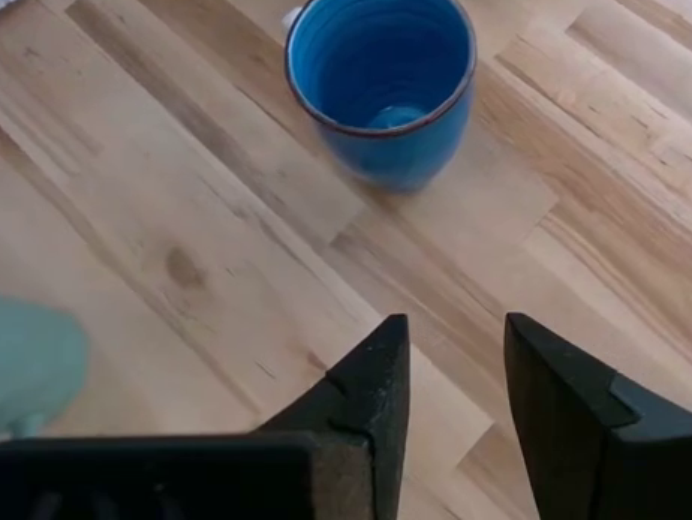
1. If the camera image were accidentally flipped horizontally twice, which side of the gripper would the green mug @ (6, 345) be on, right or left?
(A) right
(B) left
B
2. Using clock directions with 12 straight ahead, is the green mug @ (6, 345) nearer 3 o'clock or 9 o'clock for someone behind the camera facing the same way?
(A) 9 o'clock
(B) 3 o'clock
A
